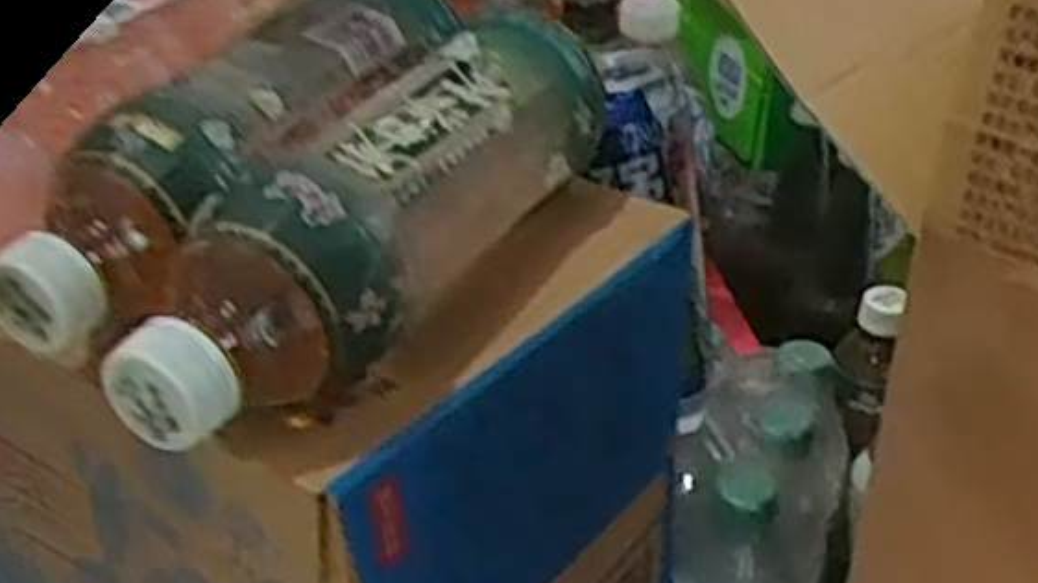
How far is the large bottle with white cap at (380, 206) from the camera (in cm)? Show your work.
Opposite edges: (137, 439), (560, 23)
Real size ≈ 17.6 cm
Size in the image = √((560 − 137)² + (439 − 23)²) = 593 px
Focal length ≈ 1270 px
Distance from the camera = focal length × real size / size in the image = 1270 × 17.6 / 593 = 37.7 cm
